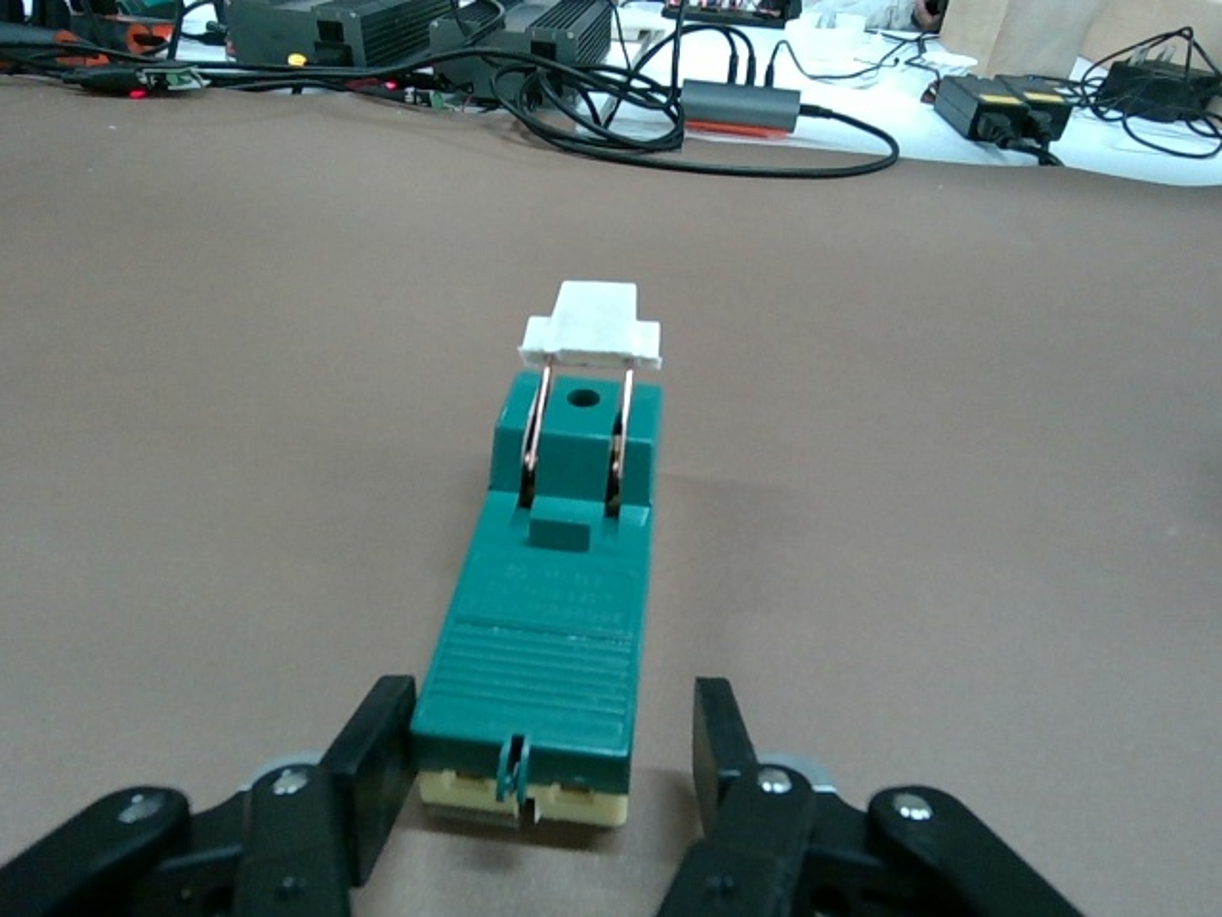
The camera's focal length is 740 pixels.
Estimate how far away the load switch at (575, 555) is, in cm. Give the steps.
True span ≈ 4.3 cm
Edge pixels: (469, 545), (649, 563)
Span in the image = √((649 − 469)² + (563 − 545)²) = 181 px
Distance = focal length × true span ÷ span in the image = 740 × 4.3 ÷ 181 = 17.6 cm
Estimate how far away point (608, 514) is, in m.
0.19
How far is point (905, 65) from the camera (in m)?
0.84
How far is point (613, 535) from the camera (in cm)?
18.3
